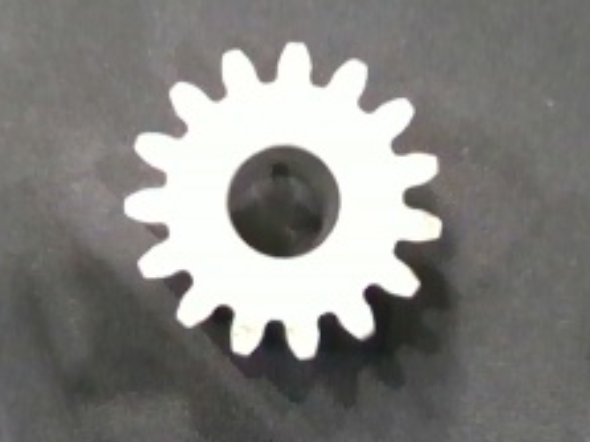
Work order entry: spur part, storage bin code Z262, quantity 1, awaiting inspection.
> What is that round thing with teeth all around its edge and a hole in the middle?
A gear
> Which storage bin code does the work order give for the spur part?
The work order gives the storage bin code as Z262.
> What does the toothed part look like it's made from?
It could be metal or plastic, but it's too brightly lit to tell which.
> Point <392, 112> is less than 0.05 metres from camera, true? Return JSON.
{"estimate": false}
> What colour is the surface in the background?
Dark grey
